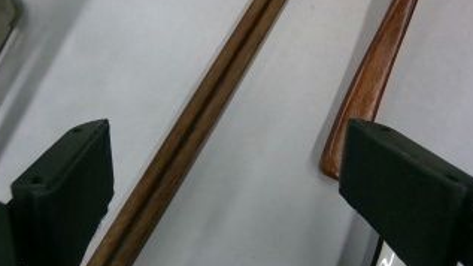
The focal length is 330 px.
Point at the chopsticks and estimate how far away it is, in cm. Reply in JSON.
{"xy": [206, 108], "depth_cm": 14.4}
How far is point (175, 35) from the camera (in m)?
0.149
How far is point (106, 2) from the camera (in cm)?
15.1
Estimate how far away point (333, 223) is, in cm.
14.0
